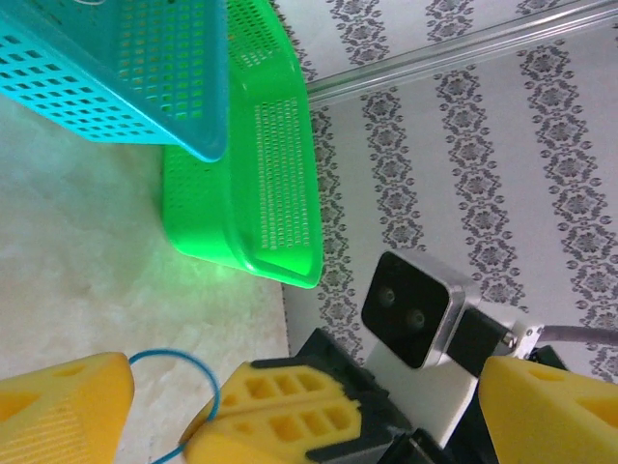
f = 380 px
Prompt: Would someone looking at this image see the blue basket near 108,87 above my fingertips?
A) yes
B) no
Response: A

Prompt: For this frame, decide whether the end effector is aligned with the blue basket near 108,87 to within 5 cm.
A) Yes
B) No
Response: B

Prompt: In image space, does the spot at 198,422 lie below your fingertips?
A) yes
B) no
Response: A

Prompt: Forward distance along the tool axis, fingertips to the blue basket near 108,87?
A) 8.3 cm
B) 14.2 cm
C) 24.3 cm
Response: B

